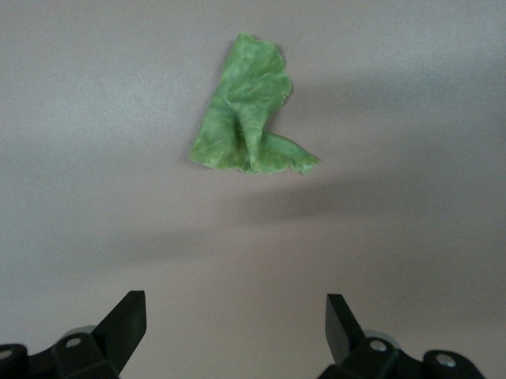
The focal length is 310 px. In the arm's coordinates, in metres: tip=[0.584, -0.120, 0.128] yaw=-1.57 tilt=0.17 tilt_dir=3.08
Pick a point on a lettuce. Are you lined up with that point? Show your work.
Lettuce: pixel (250, 110)
Where the gripper would land: (246, 222)
Error right in the image ≈ 0.007 m
Error up in the image ≈ 0.103 m
Image right, in the arm's axes = (cos(yaw), sin(yaw)) = (cos(-1.57), sin(-1.57)) = (0.001, -1.000)
Image up, in the arm's axes = (-sin(yaw), cos(yaw)) = (1.000, 0.001)
Move = error right * image right + error up * image up = 0.007 * (0.001, -1.000) + 0.103 * (1.000, 0.001) = (0.103, -0.007) m
New position = tip + move = (0.584, -0.120) + (0.103, -0.007) = (0.687, -0.127) m
Distance to move = sqrt(0.103^2 + (-0.007)^2) = 0.103 m
Lined up (within 0.02 m)? 0.103 >= 0.02, so no
